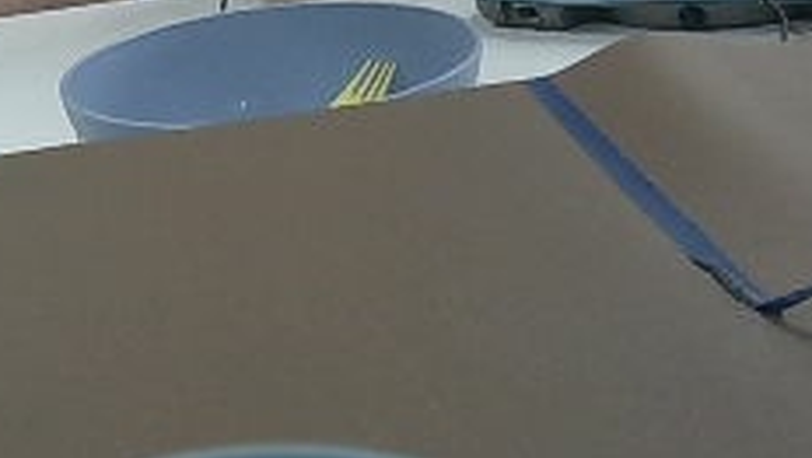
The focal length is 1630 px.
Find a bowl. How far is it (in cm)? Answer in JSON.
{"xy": [236, 64], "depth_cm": 83.4}
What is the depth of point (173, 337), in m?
0.479
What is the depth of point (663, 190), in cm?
53.0
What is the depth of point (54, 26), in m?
1.278
